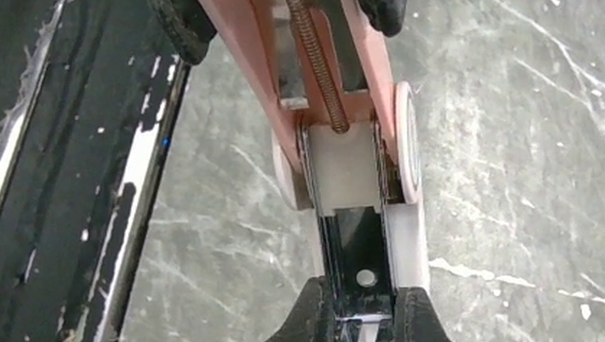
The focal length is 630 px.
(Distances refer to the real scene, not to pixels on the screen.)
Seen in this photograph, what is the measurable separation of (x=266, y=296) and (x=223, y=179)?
0.216 ft

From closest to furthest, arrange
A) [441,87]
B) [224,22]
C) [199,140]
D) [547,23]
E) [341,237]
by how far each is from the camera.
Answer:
[224,22] → [341,237] → [199,140] → [441,87] → [547,23]

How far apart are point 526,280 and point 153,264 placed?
20.8 centimetres

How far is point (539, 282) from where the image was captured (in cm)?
35.4

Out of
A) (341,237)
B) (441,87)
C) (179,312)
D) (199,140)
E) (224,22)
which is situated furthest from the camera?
(441,87)

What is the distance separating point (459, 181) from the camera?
362 millimetres

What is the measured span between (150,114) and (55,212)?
67 millimetres

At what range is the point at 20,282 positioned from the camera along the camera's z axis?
31.2 centimetres

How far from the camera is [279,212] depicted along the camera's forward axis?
342 millimetres

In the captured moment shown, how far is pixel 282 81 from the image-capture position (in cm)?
11.2

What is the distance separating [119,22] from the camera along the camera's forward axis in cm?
35.3

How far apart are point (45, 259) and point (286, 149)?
0.749 feet

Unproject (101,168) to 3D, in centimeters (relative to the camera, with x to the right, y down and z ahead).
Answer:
(-9.8, -0.1, 33.3)

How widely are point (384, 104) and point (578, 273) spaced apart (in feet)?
0.97

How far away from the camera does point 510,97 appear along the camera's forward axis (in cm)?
38.3

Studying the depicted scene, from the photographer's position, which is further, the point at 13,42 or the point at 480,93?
the point at 480,93

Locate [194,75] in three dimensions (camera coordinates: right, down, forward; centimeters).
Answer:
(-5.6, -5.0, 35.4)

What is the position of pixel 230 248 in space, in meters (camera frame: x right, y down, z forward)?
(-0.036, 0.041, 0.333)

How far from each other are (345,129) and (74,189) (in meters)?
0.24

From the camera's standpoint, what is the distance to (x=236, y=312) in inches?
12.78

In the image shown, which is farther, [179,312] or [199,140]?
[199,140]

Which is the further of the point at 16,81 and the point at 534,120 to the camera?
the point at 534,120

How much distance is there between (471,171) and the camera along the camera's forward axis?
0.36 meters
